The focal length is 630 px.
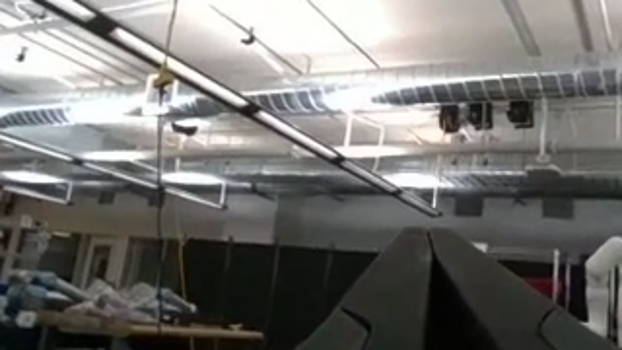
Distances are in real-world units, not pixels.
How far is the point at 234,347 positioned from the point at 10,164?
289.4 cm

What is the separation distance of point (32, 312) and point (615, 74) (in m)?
3.65

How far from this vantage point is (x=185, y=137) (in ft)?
18.63

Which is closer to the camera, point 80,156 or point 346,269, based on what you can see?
point 346,269

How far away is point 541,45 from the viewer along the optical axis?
11.923 feet

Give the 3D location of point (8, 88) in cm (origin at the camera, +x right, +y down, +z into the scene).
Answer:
(-249.3, -72.7, 547.4)

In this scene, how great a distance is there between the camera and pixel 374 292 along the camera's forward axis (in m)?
0.08

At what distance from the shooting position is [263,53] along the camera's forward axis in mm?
4336

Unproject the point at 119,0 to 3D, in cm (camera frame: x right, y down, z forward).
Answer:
(-114.6, -105.7, 389.8)

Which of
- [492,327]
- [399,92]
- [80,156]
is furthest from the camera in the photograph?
[80,156]

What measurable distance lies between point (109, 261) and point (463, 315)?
19.118ft

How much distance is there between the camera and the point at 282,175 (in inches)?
216.13

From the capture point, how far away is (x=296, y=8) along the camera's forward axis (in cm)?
372.1

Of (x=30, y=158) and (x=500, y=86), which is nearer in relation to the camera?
(x=500, y=86)

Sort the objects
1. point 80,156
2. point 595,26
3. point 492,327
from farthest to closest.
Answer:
point 80,156 → point 595,26 → point 492,327

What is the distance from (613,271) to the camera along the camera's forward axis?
238.7cm

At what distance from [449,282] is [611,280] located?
102.86 inches

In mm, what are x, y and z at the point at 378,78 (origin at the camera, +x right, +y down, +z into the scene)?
(466, -659, 4266)

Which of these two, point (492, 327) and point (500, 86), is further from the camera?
point (500, 86)

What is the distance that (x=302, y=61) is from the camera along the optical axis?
4.36 metres

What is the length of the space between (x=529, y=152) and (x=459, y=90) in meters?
0.99

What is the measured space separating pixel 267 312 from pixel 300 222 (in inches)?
33.15

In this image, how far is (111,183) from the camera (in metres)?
5.99
